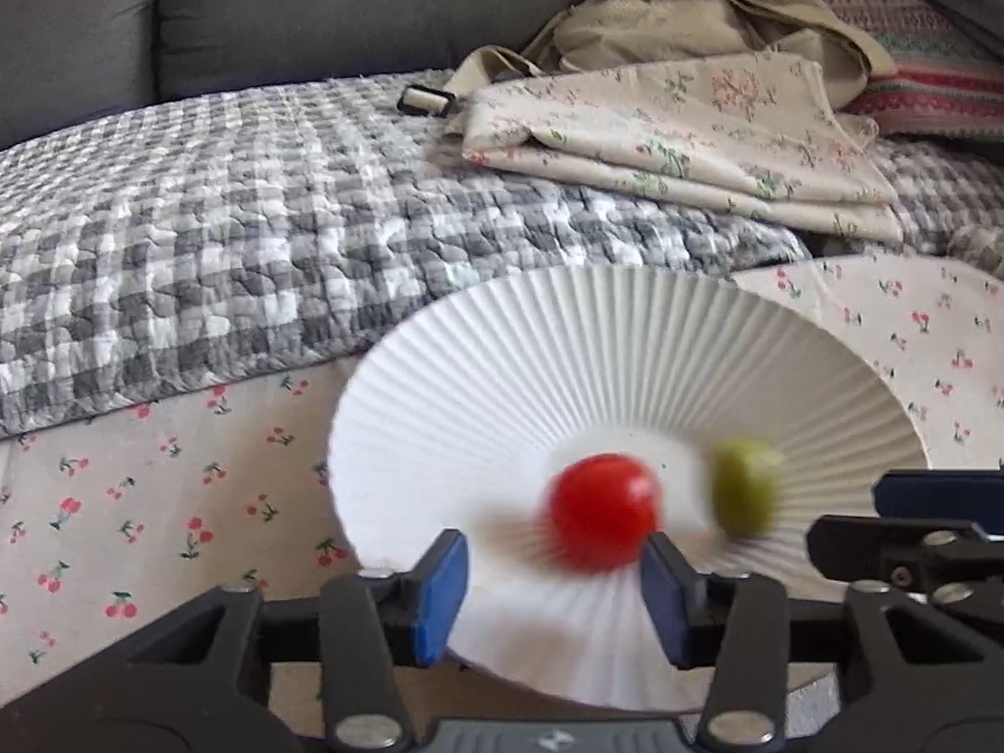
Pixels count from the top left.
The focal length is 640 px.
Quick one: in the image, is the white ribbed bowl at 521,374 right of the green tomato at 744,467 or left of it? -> Left
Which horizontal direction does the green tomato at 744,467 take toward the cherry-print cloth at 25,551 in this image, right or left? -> Left
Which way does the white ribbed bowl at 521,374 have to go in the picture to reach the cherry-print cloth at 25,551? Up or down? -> Down
